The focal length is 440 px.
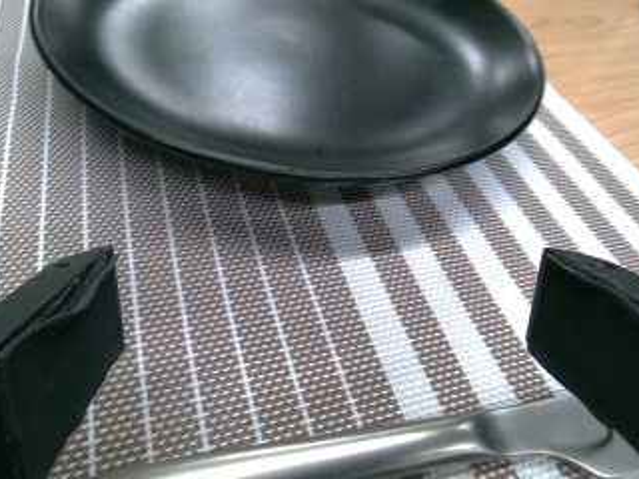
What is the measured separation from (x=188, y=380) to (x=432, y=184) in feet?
0.380

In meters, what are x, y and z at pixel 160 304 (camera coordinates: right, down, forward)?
(-0.046, 0.019, 0.121)

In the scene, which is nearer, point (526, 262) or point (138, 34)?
point (526, 262)

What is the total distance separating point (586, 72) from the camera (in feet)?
0.831

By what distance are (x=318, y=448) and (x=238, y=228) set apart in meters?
0.071

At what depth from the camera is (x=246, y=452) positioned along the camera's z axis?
0.333 feet

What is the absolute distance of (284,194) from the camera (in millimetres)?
156

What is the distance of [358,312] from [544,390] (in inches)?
2.21

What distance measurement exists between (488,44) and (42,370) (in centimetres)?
22.5

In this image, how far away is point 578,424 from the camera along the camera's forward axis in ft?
0.394

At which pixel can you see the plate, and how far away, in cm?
[292, 70], 19.7 cm

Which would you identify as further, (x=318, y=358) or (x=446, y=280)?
(x=446, y=280)

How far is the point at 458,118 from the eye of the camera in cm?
18.3

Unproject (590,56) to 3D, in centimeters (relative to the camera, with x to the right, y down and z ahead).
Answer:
(15.9, -10.8, 26.7)

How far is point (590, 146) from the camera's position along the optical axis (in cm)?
20.8

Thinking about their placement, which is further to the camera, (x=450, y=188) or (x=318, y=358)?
(x=450, y=188)

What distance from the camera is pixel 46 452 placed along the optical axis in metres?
0.061

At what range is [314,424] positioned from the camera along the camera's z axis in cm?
11.0
